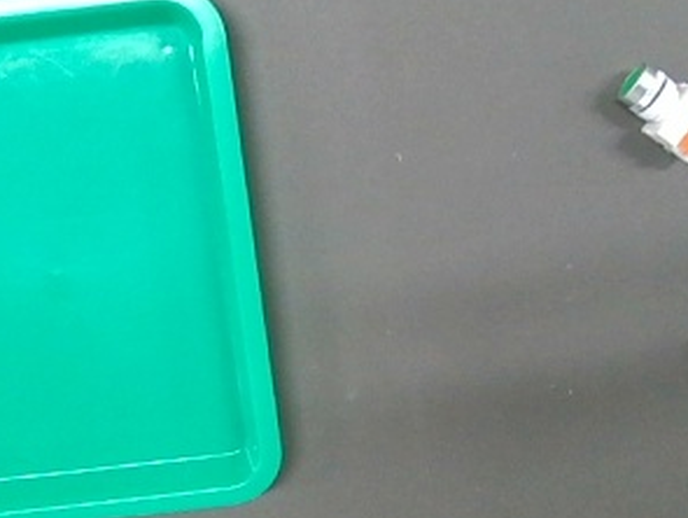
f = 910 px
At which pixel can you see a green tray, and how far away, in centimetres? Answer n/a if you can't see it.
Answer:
x=234, y=201, 55 cm
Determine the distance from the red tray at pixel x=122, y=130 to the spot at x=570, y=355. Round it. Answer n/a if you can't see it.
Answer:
n/a
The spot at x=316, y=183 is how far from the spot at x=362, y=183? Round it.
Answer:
3 cm
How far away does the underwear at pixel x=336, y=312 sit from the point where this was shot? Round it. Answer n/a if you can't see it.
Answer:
n/a
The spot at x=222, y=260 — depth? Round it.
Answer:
58 cm
